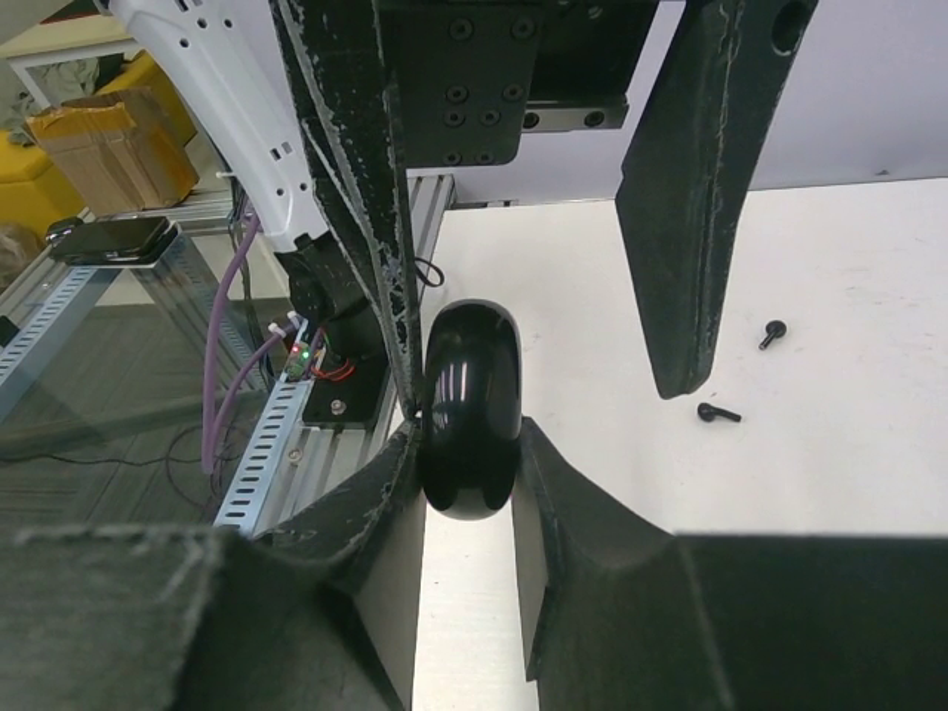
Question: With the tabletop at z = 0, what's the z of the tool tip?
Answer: 0.274m

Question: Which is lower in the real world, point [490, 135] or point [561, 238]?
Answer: point [561, 238]

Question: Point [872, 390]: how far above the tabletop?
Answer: 0.000m

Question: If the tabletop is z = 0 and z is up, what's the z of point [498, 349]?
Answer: 0.307m

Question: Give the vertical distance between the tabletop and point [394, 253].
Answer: 0.325m

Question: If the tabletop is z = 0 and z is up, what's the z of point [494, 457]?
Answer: 0.296m

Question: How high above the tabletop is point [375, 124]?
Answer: 0.347m

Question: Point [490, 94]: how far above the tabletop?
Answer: 0.331m

